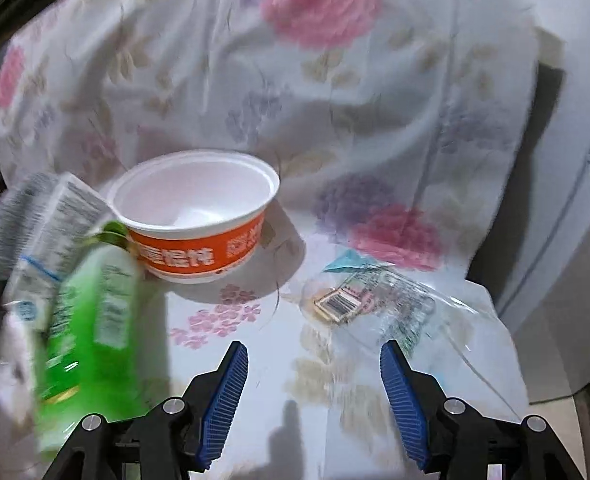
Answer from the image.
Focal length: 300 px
range to point (232, 69) (inches): 10
point (281, 354) camera depth (inches): 8
point (356, 383) depth from viewpoint (inches): 7
distance from camera to point (149, 254) (inches): 8
farther of point (487, 96) and point (381, 194): point (381, 194)
